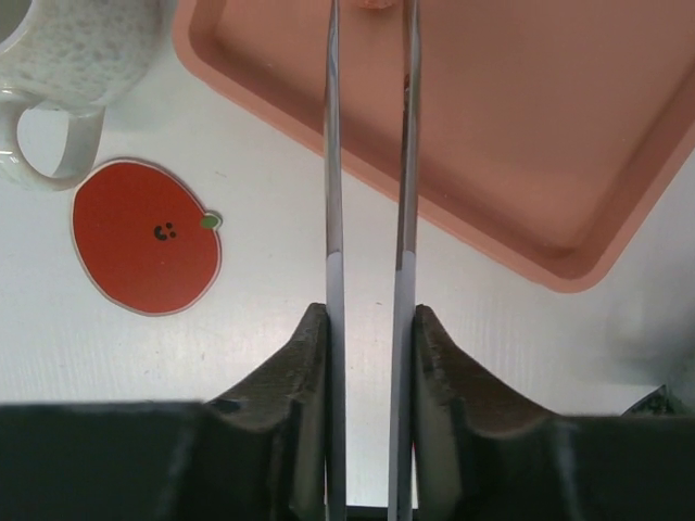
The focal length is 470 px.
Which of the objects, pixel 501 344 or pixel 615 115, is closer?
pixel 615 115

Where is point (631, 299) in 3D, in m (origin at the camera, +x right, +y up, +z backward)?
(0.159, -0.022, -0.250)

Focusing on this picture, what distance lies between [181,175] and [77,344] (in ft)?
0.41

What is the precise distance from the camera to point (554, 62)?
214 millimetres

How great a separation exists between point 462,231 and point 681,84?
0.411 feet

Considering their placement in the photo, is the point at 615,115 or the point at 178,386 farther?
the point at 178,386

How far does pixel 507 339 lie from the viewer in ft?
0.86

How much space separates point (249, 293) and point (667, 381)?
0.816 feet

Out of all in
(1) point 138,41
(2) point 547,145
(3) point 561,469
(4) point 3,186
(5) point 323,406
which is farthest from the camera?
(4) point 3,186

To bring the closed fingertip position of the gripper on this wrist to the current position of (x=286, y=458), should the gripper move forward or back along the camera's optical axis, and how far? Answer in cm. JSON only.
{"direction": "back", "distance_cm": 9.3}

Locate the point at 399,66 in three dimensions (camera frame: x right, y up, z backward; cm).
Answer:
(2.5, 9.2, -22.1)

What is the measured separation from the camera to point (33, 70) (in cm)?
17.6

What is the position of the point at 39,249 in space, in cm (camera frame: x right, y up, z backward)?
(-17.4, 0.6, -27.7)

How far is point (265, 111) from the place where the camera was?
209 mm

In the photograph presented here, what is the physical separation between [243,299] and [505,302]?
0.486 ft

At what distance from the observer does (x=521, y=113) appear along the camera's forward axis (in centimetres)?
22.1

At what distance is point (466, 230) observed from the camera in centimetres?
21.3

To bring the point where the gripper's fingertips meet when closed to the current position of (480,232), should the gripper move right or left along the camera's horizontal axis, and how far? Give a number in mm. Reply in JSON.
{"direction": "right", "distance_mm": 52}

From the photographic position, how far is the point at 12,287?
0.28 meters

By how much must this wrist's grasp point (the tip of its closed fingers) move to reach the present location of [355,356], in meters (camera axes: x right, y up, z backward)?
(-0.004, -0.039, -0.125)

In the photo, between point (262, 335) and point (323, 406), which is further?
point (262, 335)

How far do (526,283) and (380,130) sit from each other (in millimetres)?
116

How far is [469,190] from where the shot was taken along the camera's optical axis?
0.758ft

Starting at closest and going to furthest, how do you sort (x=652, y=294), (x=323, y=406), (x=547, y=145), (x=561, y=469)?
1. (x=561, y=469)
2. (x=323, y=406)
3. (x=547, y=145)
4. (x=652, y=294)

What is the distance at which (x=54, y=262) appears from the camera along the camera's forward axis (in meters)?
0.28

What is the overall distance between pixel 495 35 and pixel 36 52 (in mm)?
186

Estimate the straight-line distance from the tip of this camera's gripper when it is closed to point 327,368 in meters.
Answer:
0.05
